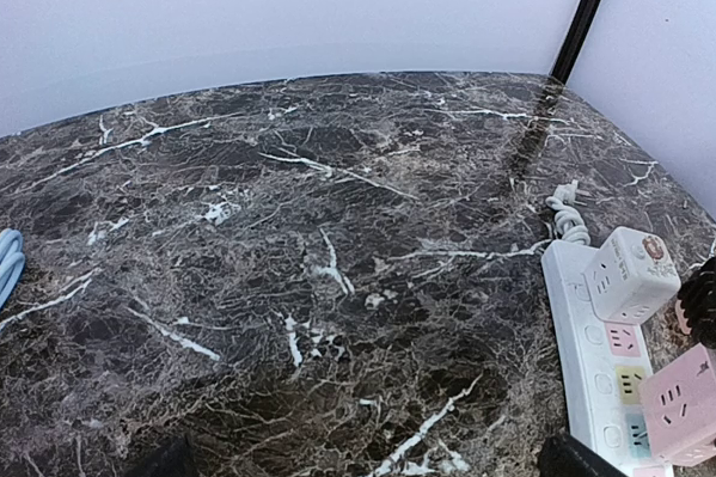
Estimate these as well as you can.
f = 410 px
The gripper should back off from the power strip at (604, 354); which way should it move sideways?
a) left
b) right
a
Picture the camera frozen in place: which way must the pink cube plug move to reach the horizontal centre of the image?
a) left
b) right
a
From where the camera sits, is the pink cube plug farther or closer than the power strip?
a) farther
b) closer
b
